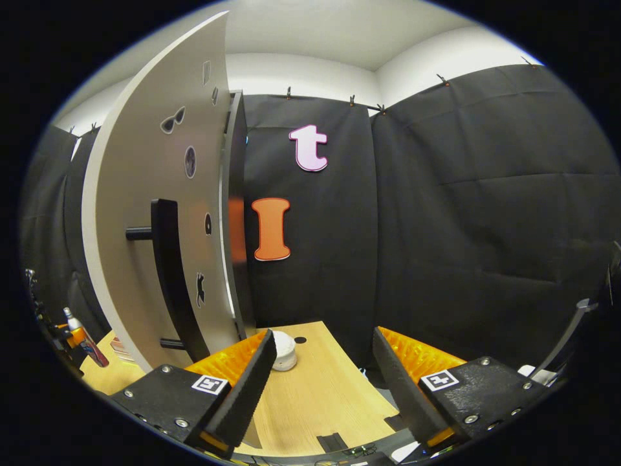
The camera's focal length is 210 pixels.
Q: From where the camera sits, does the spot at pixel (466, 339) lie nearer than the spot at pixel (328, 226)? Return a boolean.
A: True
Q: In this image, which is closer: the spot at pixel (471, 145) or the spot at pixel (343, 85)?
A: The spot at pixel (471, 145).
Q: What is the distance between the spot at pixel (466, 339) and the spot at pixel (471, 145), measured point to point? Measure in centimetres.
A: Roughly 28.4 centimeters.
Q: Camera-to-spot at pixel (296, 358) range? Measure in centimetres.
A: Roughly 20.9 centimeters.
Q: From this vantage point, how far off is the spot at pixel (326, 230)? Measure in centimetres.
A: Roughly 31.9 centimeters.
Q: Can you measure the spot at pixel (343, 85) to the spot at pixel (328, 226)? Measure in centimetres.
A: Roughly 45.6 centimeters.
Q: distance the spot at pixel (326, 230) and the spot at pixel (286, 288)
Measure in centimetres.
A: Roughly 12.0 centimeters.
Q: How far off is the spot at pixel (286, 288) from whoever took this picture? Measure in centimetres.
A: Roughly 31.0 centimeters.
